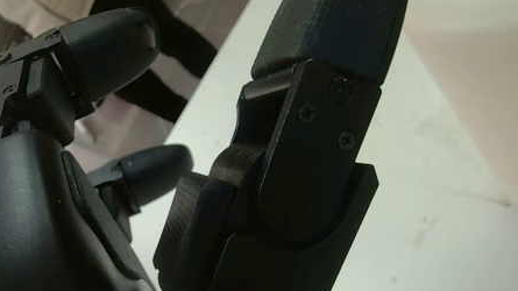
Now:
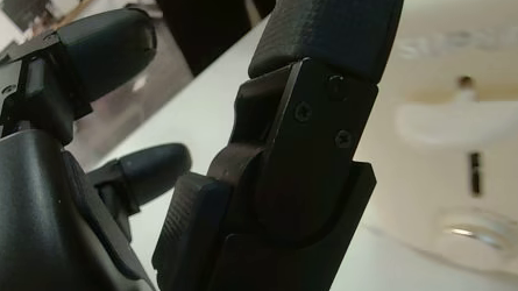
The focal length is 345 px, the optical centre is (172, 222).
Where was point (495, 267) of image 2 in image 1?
out of view
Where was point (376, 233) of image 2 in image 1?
[501, 208]
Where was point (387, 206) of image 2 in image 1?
out of view
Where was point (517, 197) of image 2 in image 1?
out of view
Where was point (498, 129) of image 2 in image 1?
out of view
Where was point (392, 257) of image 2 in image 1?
out of view
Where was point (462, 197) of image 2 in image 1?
out of view
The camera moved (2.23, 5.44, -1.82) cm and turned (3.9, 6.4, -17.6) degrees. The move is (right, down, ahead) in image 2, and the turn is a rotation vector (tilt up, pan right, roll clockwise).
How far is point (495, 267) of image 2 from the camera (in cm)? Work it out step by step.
Same point in image 1: out of view, so can't triangulate
Estimated depth ≈ 17.4 cm
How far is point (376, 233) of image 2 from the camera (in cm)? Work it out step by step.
Same point in image 1: (501, 208)
Lens distortion: small
With the camera's turn undone = (501, 208) rotated by (-3.9, -6.4, 17.6) degrees = (424, 318)
Parallax in y = 318 − 233 = 85 px
Pixels from centre = 318 − 222 = 96 px
Depth = (focal length × move down − pixels from centre × move ahead) / parallax = (345 × 5.44 − 96 × (-1.82)) / 85 = (1876.8 − (-174.72)) / 85 = 2051.52 / 85 = 24.1 cm
